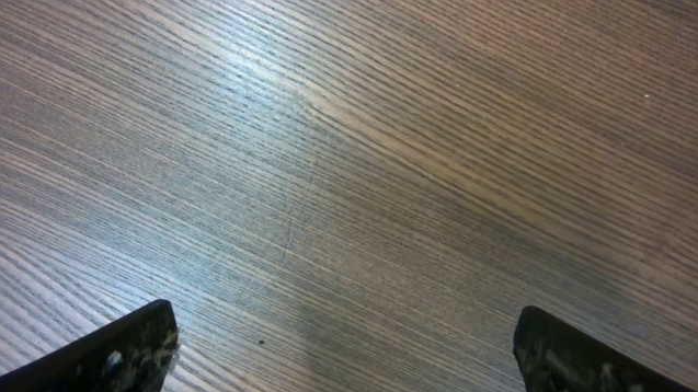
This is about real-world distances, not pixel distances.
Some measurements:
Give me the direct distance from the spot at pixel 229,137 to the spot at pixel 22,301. Close to 13.6 cm.
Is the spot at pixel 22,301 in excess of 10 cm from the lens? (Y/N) Y.
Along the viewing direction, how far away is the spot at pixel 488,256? Roughly 15.4 cm from the viewpoint.
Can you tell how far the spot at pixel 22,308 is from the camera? 17.7 cm, roughly.
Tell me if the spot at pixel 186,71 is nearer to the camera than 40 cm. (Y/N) Y.
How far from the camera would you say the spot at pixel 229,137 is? About 16.1 cm from the camera.
